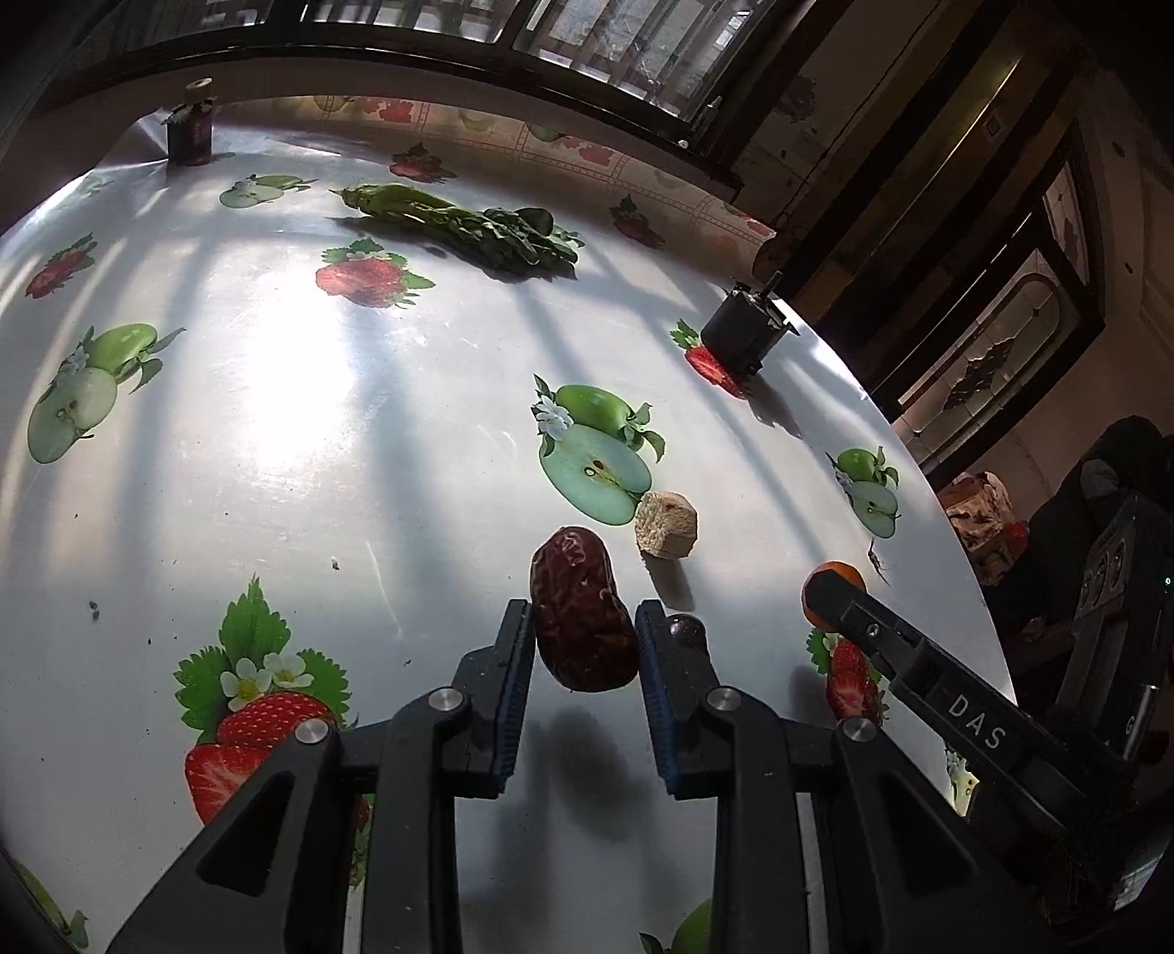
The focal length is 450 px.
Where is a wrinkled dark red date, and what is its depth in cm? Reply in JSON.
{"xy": [585, 630], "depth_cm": 10.5}
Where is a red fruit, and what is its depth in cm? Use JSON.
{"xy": [271, 717], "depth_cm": 9.4}
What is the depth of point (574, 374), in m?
0.247
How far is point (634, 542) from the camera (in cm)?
19.4
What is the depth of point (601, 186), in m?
0.452
